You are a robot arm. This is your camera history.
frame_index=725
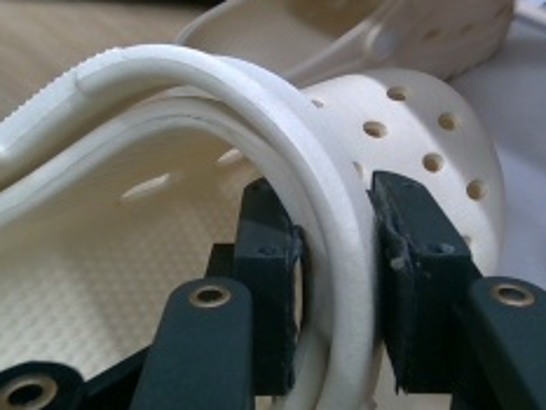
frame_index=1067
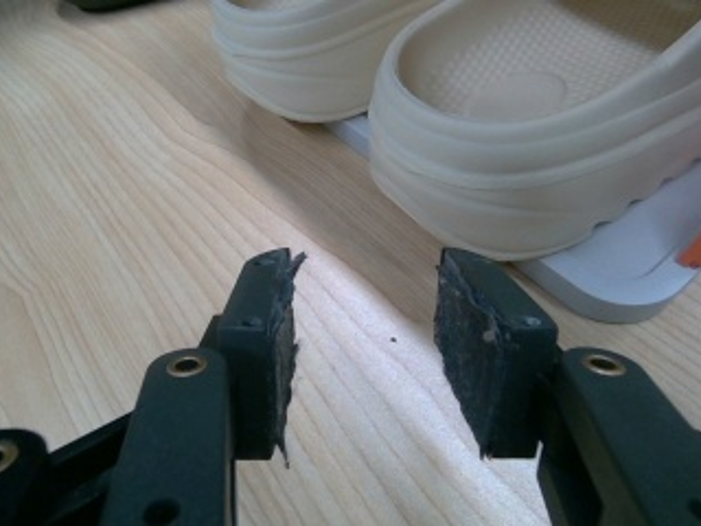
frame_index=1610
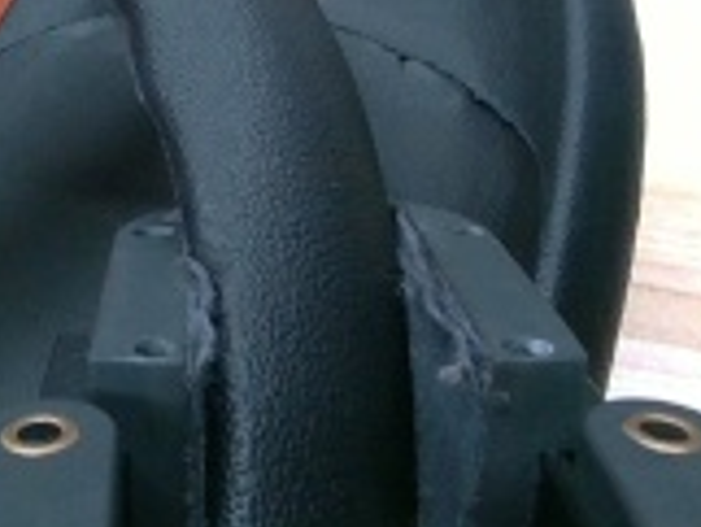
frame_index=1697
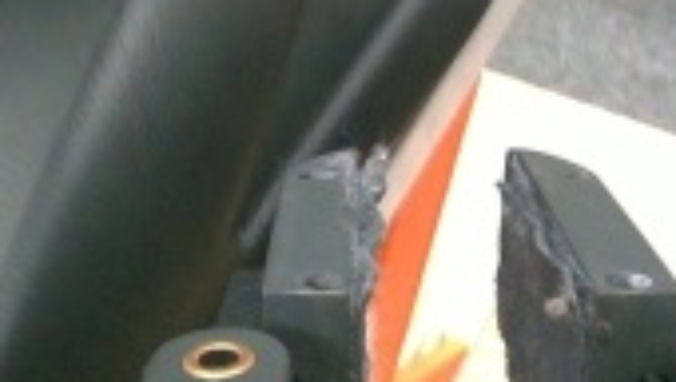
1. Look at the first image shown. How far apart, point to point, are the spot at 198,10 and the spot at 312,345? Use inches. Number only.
13.8
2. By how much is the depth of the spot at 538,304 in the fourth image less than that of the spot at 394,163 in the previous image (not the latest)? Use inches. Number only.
2.8
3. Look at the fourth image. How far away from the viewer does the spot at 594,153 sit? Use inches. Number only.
14.3
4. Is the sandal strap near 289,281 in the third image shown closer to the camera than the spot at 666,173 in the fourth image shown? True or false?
True
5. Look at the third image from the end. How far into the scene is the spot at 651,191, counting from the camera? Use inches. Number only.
6.7
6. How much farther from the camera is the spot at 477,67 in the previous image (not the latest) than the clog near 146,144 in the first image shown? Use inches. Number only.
1.4
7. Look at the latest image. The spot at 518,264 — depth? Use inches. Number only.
3.8
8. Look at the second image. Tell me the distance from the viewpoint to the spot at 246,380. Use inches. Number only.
3.0
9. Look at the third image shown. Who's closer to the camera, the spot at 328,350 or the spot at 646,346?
spot at 328,350
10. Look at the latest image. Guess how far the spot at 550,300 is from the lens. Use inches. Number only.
3.3
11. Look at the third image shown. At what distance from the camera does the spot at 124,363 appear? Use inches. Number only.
2.9
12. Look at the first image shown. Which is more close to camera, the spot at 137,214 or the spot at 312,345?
spot at 312,345
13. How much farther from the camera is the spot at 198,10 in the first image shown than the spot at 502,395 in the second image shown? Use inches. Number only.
12.2
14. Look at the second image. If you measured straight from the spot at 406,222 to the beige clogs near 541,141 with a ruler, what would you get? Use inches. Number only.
3.0
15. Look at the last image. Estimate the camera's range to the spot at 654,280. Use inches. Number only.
3.0
